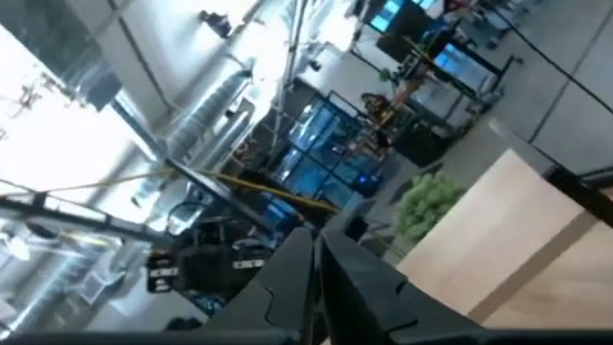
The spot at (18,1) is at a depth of 2.0m.
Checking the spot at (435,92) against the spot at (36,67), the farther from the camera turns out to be the spot at (435,92).
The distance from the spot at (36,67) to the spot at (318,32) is 3.0m.
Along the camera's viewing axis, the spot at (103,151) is 3.6m out.
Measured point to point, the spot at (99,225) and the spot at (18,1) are 2.0m apart.
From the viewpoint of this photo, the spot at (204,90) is 4.5m away.
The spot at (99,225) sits 3.4m from the camera.
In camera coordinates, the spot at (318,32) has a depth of 4.7m.
